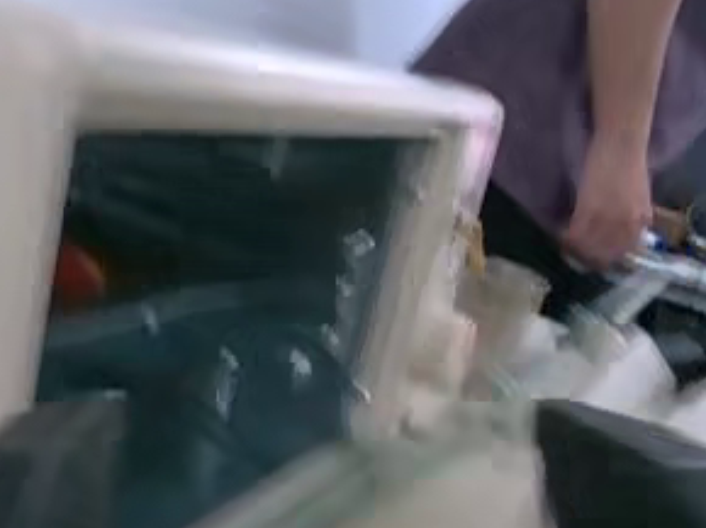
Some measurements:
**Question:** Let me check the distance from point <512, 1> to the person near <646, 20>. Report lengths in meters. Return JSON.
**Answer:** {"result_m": 0.13}

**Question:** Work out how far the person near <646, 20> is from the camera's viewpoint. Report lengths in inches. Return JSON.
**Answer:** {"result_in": 37}

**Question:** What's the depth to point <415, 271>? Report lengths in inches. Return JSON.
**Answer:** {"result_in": 18}

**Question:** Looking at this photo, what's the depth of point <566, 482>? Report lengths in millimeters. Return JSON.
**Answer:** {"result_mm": 96}

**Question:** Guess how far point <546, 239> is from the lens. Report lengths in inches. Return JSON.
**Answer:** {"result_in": 40}

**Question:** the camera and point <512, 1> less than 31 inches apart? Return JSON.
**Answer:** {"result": false}

